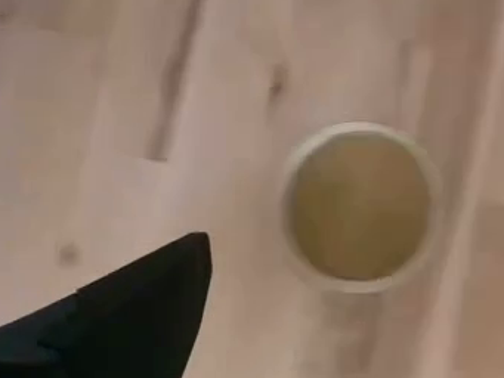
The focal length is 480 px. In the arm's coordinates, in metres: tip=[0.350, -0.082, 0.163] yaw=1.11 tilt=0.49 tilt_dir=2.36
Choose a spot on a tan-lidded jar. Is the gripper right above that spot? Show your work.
Tan-lidded jar: pixel (358, 205)
Going straight down, the gripper lands at: (330, 243)
Error right in the picture ≈ 0.009 m
Error up in the picture ≈ 0.012 m
Picture right, in the arm's axes = (cos(yaw), sin(yaw)) = (cos(1.11), sin(1.11)) = (0.445, 0.896)
Picture up, in the arm's axes = (-sin(yaw), cos(yaw)) = (-0.896, 0.445)
Move = error right · picture right + error up · picture up = 0.009 · (0.445, 0.896) + 0.012 · (-0.896, 0.445) = (-0.007, 0.013) m
Goal = tip + move = (0.350, -0.082) + (-0.007, 0.013) = (0.343, -0.069) m
Distance to move = √((-0.007)² + 0.013²) = 0.015 m
Lined up (within 0.02 m)? 0.015 < 0.02, so yes
